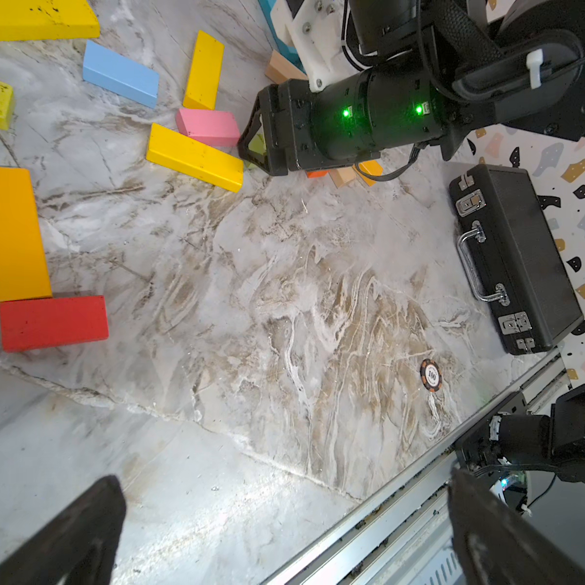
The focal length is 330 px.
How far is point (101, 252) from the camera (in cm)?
26.3
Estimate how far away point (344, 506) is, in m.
0.32
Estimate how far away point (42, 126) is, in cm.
26.3
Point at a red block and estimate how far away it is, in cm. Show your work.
Position in the image: (52, 322)
Edges: (52, 298), (56, 346)
Apparent size = √((56 − 52)² + (346 − 298)²) = 48 px
Physical size ≈ 3.2 cm
Distance = focal length × physical size / apparent size = 330 × 3.2 / 48 = 22.0 cm
